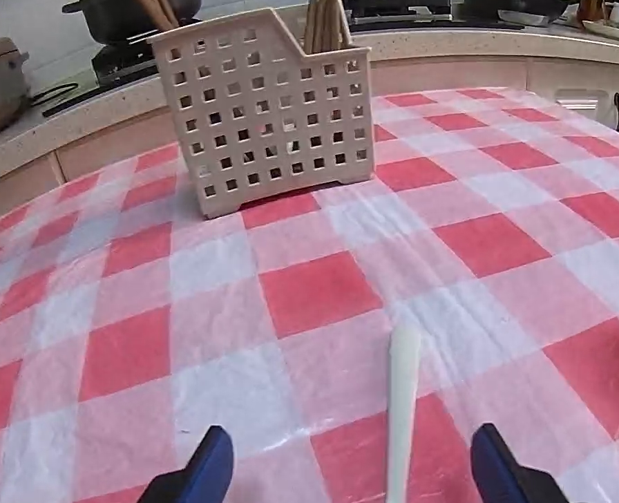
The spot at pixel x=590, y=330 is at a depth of 17.6 cm.
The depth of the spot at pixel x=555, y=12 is 86.2 cm.
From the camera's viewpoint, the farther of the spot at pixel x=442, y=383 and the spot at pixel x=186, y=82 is the spot at pixel x=186, y=82.
